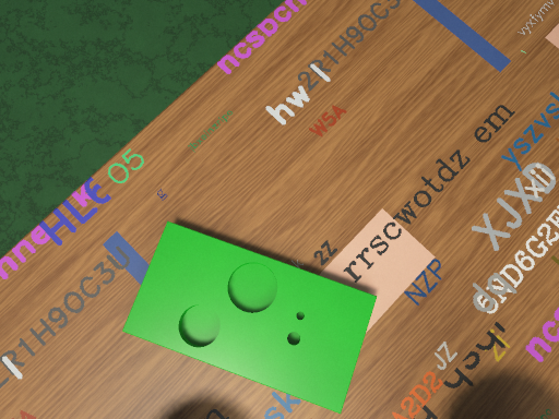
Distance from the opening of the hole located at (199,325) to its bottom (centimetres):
1.0
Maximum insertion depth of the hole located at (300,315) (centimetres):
0.8
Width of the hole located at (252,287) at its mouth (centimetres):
3.3
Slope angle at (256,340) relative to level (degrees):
0
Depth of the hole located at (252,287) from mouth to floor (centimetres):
0.8
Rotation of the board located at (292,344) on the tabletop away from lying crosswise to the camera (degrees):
20
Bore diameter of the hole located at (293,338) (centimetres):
0.9
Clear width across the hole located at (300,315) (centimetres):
0.5
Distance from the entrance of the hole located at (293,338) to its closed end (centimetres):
1.1
